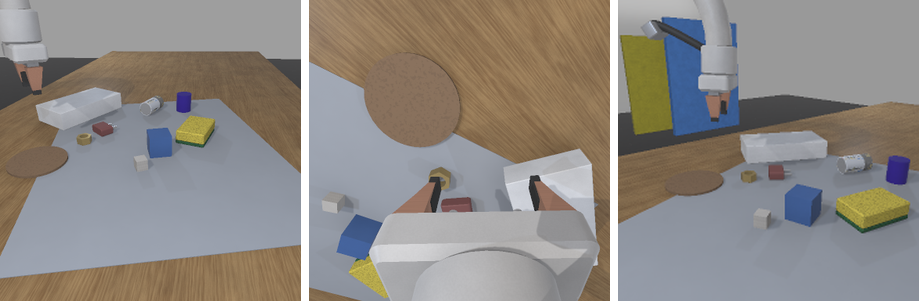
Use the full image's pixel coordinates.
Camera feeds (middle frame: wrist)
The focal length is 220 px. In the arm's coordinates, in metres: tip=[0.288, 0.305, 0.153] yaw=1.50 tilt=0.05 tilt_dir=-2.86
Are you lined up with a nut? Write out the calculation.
Nut: at (443, 173)
Where the gripper would land: (486, 131)
Gap right in the image ~ -0.053 m
Gap up in the image ~ -0.051 m
Image right, in the arm's axes = (cos(yaw), sin(yaw)) = (cos(1.50), sin(1.50)) = (0.071, 0.997)
Image up, in the arm's axes = (-sin(yaw), cos(yaw)) = (-0.997, 0.071)
Move = gap right * image right + gap up * image up = -0.053 * (0.071, 0.997) + (-0.051) * (-0.997, 0.071) = (0.047, -0.056) m
New position = tip + move = (0.288, 0.305) + (0.047, -0.056) = (0.335, 0.249) m
Length of the move = sqrt(0.047**2 + (-0.056)**2) = 0.073 m
Lined up (within 0.02 m)? 0.073 >= 0.02, so no
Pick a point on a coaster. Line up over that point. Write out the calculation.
Coaster: at (411, 99)
Where the gripper would land: (486, 131)
Gap right in the image ~ -0.079 m
Gap up in the image ~ 0.039 m
Image right, in the arm's axes = (cos(yaw), sin(yaw)) = (cos(1.50), sin(1.50)) = (0.071, 0.997)
Image up, in the arm's axes = (-sin(yaw), cos(yaw)) = (-0.997, 0.071)
Move = gap right * image right + gap up * image up = -0.079 * (0.071, 0.997) + 0.039 * (-0.997, 0.071) = (-0.044, -0.076) m
New position = tip + move = (0.288, 0.305) + (-0.044, -0.076) = (0.244, 0.229) m
Length of the move = sqrt((-0.044)**2 + (-0.076)**2) = 0.088 m
Already lined up (within 0.02 m)? 0.088 >= 0.02, so no
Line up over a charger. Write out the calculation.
Charger: at (457, 205)
Where the gripper would land: (486, 131)
Gap right in the image ~ -0.038 m
Gap up in the image ~ -0.098 m
Image right, in the arm's axes = (cos(yaw), sin(yaw)) = (cos(1.50), sin(1.50)) = (0.071, 0.997)
Image up, in the arm's axes = (-sin(yaw), cos(yaw)) = (-0.997, 0.071)
Move = gap right * image right + gap up * image up = -0.038 * (0.071, 0.997) + (-0.098) * (-0.997, 0.071) = (0.095, -0.045) m
New position = tip + move = (0.288, 0.305) + (0.095, -0.045) = (0.383, 0.260) m
Length of the move = sqrt(0.095**2 + (-0.045)**2) = 0.105 m
Already lined up (within 0.02 m)? 0.105 >= 0.02, so no
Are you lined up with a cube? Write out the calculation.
Cube: at (333, 202)
Where the gripper would land: (486, 131)
Gap right in the image ~ -0.198 m
Gap up in the image ~ -0.091 m
Image right, in the arm's axes = (cos(yaw), sin(yaw)) = (cos(1.50), sin(1.50)) = (0.071, 0.997)
Image up, in the arm's axes = (-sin(yaw), cos(yaw)) = (-0.997, 0.071)
Move = gap right * image right + gap up * image up = -0.198 * (0.071, 0.997) + (-0.091) * (-0.997, 0.071) = (0.077, -0.204) m
New position = tip + move = (0.288, 0.305) + (0.077, -0.204) = (0.365, 0.101) m
Length of the move = sqrt(0.077**2 + (-0.204)**2) = 0.218 m
Lined up (within 0.02 m)? 0.218 >= 0.02, so no
